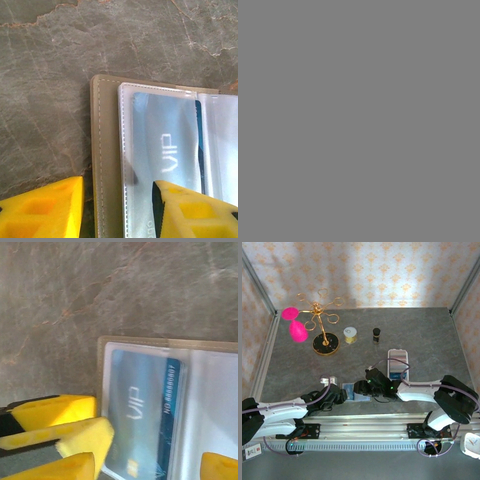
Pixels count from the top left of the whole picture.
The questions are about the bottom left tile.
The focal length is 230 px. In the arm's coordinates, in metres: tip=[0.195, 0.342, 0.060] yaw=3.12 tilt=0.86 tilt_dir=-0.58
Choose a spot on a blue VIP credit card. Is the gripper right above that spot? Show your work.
Blue VIP credit card: at (142, 414)
Where the gripper would land: (196, 443)
Error right in the image ≈ -0.037 m
Error up in the image ≈ 0.010 m
Image right, in the arm's axes = (cos(yaw), sin(yaw)) = (cos(3.12), sin(3.12)) = (-1.000, 0.022)
Image up, in the arm's axes = (-sin(yaw), cos(yaw)) = (-0.022, -1.000)
Move = error right × image right + error up × image up = -0.037 × (-1.000, 0.022) + 0.010 × (-0.022, -1.000) = (0.037, -0.011) m
New position = tip + move = (0.195, 0.342) + (0.037, -0.011) = (0.232, 0.331) m
Distance to move = √(0.037² + (-0.011)²) = 0.039 m
Lined up (within 0.02 m)? 0.039 ≥ 0.02, so no
